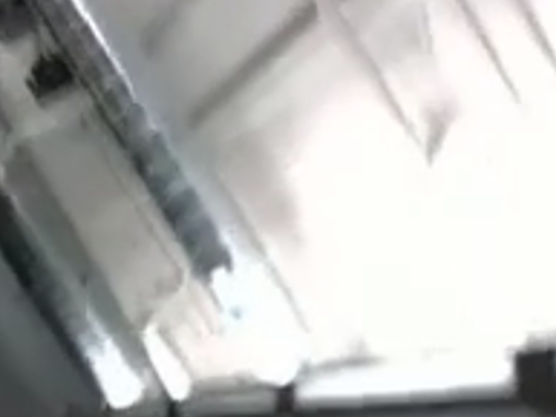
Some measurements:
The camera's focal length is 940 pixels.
In camera coordinates, point (205, 171) has a depth of 3.8 m.
Point (119, 4) has a depth from the camera of 4.0 m.
Point (306, 291) is at a depth of 3.9 m.
The distance between the camera and point (407, 220) comes out to 3.2 m.
Point (243, 271) and point (119, 4) sit about 1.2 m from each other.
